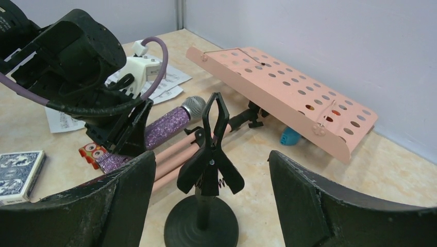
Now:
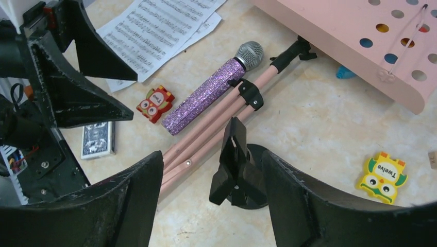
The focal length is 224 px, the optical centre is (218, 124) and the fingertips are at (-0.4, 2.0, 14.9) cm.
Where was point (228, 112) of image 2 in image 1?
[181, 156]
